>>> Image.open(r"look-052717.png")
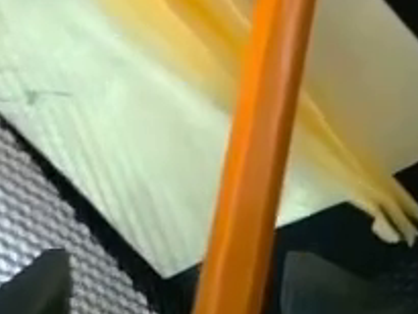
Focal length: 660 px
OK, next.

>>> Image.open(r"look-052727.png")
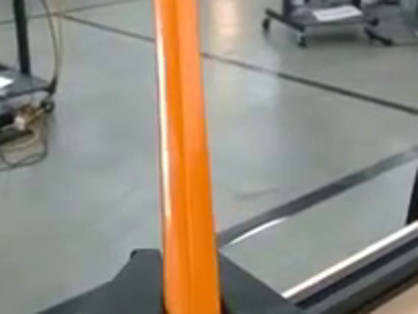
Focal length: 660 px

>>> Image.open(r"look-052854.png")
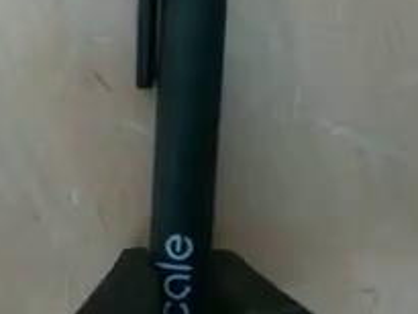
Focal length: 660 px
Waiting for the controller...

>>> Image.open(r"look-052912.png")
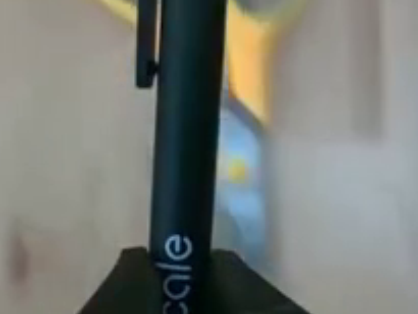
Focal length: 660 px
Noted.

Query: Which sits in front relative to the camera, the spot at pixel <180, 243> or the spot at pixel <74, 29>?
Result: The spot at pixel <180, 243>.
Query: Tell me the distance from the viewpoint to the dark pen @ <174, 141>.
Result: 9.4 centimeters.
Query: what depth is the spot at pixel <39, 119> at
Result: 23.5 centimeters.
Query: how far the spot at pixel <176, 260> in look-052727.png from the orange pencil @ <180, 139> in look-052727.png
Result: 2.0 centimeters.
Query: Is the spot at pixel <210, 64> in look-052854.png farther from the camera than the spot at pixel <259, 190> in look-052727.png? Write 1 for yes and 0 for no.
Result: 0
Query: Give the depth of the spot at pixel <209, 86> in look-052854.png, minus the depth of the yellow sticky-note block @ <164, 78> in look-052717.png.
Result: -3.0 centimeters.
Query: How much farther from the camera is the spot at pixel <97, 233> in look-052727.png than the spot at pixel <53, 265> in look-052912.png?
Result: 167.9 centimeters.
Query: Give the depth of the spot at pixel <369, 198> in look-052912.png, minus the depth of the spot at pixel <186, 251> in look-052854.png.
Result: 13.6 centimeters.
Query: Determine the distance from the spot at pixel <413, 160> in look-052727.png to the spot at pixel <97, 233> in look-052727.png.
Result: 109.7 centimeters.
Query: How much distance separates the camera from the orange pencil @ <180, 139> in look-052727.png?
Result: 10.1 centimeters.
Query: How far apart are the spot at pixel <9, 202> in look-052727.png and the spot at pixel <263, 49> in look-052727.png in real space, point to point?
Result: 180.1 centimeters.
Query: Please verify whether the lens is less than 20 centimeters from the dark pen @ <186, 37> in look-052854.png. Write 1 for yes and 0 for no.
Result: 1
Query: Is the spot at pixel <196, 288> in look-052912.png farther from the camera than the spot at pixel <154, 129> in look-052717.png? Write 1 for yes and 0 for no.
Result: 0
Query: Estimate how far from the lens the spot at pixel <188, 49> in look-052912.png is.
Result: 9.4 centimeters.
